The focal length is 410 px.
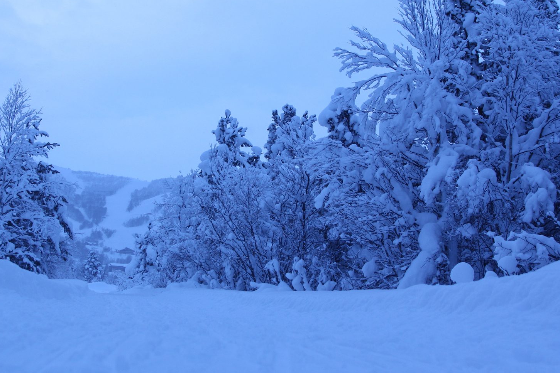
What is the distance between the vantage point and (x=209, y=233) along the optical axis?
2190cm

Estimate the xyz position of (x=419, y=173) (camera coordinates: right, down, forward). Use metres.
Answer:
(4.16, -0.41, 12.92)

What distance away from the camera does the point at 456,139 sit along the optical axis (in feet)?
42.5

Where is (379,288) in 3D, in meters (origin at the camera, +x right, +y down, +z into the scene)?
(3.55, 3.71, 15.53)

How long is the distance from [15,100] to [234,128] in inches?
520

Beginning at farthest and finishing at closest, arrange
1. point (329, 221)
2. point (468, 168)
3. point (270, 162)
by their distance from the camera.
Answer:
point (270, 162), point (329, 221), point (468, 168)

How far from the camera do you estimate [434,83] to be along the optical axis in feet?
35.7

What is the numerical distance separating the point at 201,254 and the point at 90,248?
175 feet

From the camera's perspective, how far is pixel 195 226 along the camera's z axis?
2444 cm

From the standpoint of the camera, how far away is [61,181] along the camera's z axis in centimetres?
1983

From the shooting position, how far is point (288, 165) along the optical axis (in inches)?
706

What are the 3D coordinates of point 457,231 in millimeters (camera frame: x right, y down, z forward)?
(4667, 1191, 11482)

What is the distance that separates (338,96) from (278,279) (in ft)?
29.8

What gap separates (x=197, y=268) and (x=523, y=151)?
20.2 metres

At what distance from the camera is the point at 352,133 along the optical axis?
55.1ft

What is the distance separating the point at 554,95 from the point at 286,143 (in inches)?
399

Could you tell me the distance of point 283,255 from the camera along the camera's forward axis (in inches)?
735

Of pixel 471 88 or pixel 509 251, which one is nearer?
pixel 509 251

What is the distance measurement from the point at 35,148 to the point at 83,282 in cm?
749

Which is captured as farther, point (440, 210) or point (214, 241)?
point (214, 241)

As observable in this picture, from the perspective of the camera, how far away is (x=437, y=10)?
12864 millimetres

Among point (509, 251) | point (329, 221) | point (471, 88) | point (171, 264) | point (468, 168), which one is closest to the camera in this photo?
point (509, 251)

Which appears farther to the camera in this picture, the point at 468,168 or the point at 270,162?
the point at 270,162
